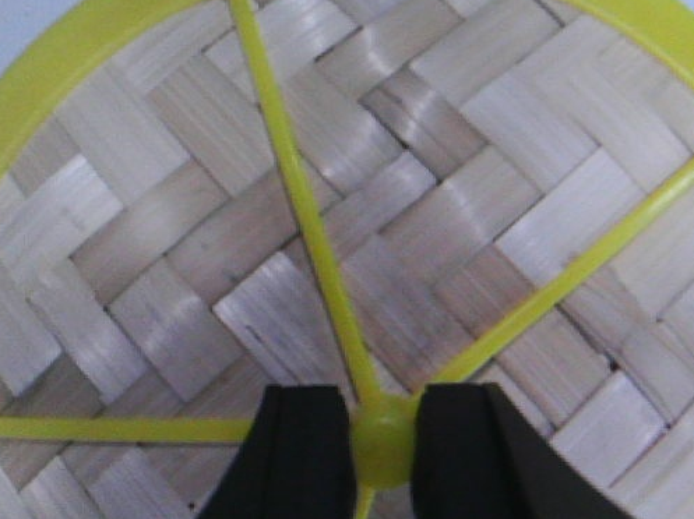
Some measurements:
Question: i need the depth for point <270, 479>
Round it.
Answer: 9 centimetres.

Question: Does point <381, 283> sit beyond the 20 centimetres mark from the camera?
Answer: No.

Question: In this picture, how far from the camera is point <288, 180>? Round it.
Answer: 14 centimetres.

